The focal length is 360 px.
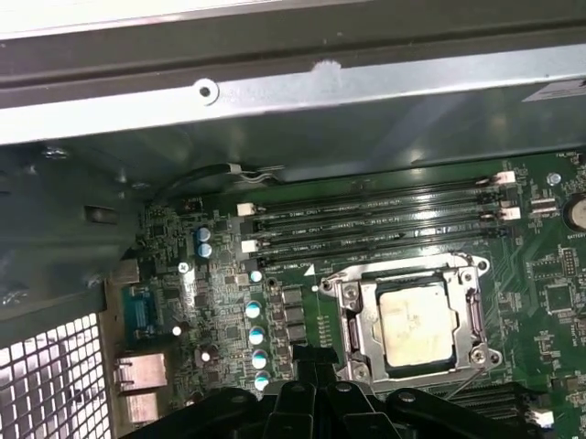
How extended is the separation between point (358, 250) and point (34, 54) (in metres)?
0.182

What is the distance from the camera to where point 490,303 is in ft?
0.719

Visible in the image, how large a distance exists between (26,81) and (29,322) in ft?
0.337

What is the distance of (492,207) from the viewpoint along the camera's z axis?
213 mm

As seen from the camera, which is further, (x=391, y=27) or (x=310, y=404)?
(x=310, y=404)

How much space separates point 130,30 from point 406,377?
215 mm

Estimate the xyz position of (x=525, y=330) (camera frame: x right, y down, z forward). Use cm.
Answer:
(14.2, 6.5, 21.9)

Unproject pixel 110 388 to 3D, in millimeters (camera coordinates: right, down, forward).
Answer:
(-91, 82, 178)

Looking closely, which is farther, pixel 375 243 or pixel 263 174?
pixel 375 243

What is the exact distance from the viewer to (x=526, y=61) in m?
0.069

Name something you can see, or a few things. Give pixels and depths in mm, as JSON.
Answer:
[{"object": "cpu", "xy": [417, 322], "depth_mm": 209}]

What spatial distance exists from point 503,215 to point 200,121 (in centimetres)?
19.5

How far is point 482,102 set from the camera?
0.380ft

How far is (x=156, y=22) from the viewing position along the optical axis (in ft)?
0.217

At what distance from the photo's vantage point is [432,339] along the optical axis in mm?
209

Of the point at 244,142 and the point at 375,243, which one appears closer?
the point at 244,142

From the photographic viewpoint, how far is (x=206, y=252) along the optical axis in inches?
8.19

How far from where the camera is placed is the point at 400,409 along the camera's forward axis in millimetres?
106
